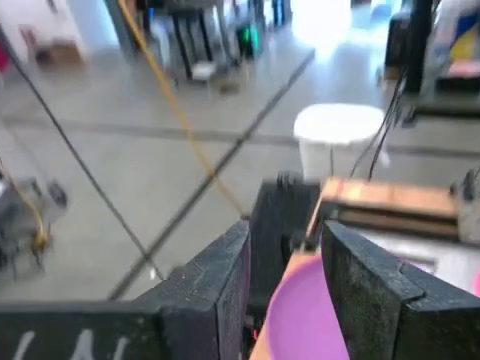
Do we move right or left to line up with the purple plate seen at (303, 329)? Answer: Pretty sure it's right.
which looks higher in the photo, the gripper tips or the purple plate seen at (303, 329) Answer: In the photo, the gripper tips appear higher than the purple plate seen at (303, 329).
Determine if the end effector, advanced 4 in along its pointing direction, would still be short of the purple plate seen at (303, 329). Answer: yes
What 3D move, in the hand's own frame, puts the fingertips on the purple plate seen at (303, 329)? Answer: Move 1.5 in to the right, 9.0 in down and 7.6 in forward.
